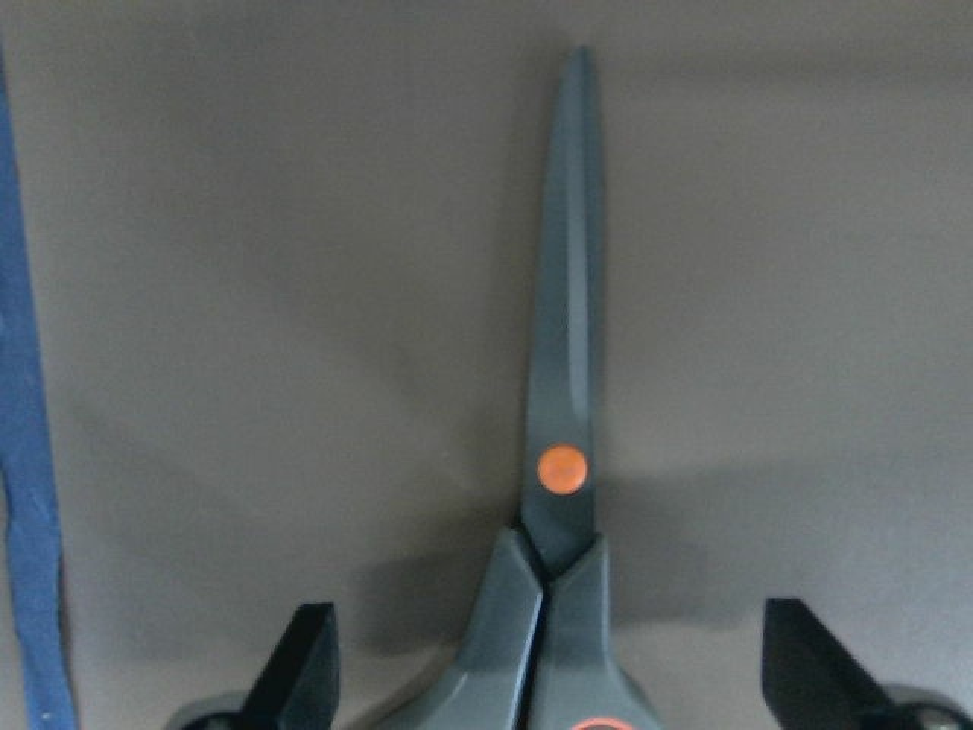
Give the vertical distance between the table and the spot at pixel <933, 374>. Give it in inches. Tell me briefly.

Its height is 0.0 in.

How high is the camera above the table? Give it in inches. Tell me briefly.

It's 5.6 in up.

